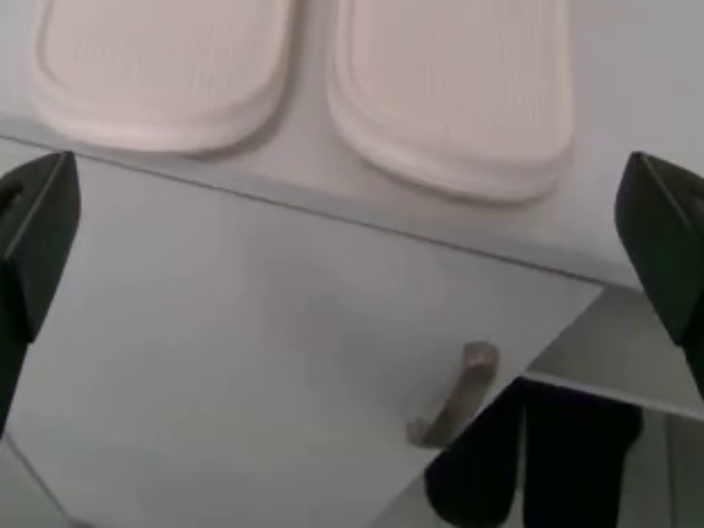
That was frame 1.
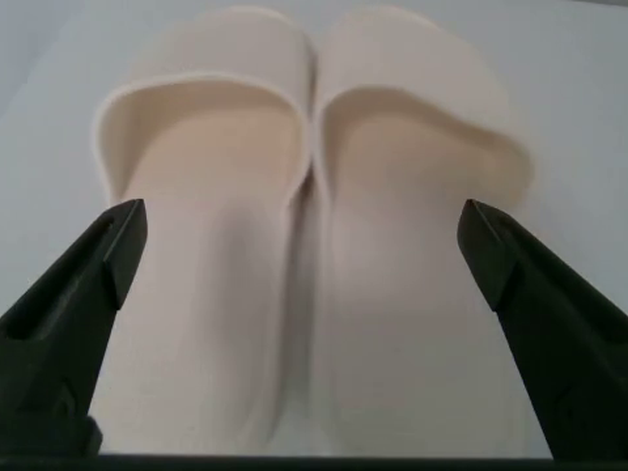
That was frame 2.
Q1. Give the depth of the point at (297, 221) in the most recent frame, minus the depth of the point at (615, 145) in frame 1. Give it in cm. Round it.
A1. -4 centimeters

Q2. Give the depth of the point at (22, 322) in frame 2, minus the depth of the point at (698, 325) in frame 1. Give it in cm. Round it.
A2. -3 centimeters

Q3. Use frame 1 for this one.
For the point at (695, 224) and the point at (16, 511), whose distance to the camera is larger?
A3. the point at (16, 511)

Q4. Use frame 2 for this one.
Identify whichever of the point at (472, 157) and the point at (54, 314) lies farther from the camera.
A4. the point at (472, 157)

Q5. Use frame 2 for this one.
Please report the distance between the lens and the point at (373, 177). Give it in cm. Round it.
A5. about 23 centimeters

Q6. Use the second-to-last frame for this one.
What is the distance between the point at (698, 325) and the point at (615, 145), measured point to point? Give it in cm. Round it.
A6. about 16 centimeters

